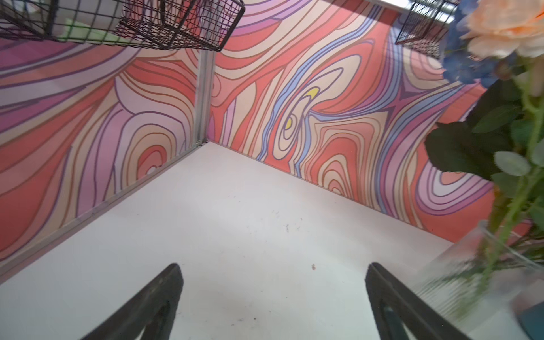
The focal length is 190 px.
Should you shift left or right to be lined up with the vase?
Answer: Right.
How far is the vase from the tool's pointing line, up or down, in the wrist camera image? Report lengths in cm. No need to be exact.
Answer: Down by 17 centimeters.
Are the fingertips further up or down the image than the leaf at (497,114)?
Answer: Down.
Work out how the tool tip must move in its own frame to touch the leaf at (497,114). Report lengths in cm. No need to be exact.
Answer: Right by 28 centimeters, up by 4 centimeters, forward by 17 centimeters.
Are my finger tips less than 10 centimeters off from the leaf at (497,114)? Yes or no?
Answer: No.
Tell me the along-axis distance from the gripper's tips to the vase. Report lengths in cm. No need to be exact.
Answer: 9 centimeters.
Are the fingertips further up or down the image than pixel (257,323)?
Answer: Up.
